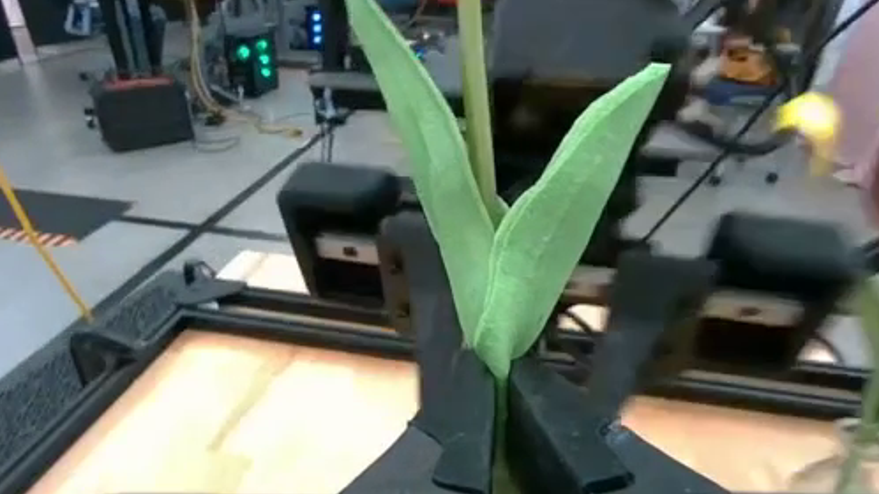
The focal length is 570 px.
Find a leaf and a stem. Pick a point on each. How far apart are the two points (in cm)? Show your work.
Leaf: pixel (424, 120), depth ≈ 11.4 cm
Stem: pixel (470, 20), depth ≈ 12.1 cm
Offset across the image ≈ 2.5 cm
Depth offset = 12.1 - 11.4 = 0.7 cm
Total distance = √(offset across the image² + depth offset²) = √(2.5² + 0.7²) = 2.6 cm
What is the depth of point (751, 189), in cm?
346.9
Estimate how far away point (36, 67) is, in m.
5.164
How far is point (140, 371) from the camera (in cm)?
56.8
